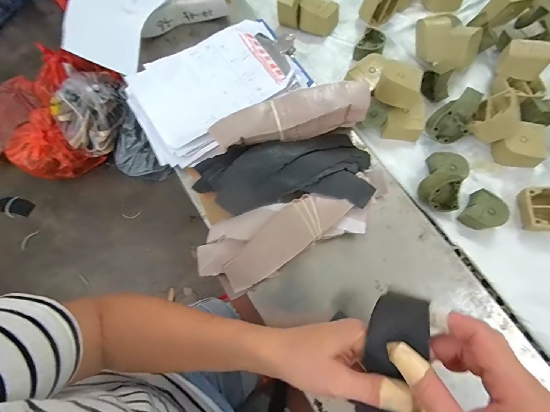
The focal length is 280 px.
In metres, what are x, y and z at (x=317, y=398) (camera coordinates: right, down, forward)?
(0.045, 0.204, 0.294)

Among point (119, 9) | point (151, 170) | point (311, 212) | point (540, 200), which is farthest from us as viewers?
point (151, 170)

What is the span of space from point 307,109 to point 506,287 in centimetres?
31.7

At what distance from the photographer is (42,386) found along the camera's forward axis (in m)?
0.20

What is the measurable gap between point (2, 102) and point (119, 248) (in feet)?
2.61

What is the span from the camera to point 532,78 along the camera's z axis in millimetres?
383

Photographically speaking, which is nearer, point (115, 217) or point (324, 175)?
point (324, 175)

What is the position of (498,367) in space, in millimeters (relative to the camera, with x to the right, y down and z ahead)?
(130, 94, 162)

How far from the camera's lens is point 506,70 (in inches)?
15.56

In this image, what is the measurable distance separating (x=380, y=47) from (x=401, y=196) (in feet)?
0.78

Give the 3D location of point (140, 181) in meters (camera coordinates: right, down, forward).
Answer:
(-0.543, -0.101, 1.123)

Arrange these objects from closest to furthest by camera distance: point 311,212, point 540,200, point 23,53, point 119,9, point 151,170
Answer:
1. point 311,212
2. point 540,200
3. point 119,9
4. point 151,170
5. point 23,53

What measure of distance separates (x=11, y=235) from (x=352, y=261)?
1.34 m

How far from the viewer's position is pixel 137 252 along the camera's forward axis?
3.600 ft

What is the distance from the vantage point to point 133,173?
43.15 inches

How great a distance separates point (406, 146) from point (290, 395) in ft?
1.44

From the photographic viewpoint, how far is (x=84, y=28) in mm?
406

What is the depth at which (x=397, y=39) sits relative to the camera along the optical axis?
450 millimetres

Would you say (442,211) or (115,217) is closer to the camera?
(442,211)

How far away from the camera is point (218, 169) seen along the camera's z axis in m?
0.33

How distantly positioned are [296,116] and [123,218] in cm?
106.4

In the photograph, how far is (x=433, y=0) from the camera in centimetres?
45.8

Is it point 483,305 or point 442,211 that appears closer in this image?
point 483,305
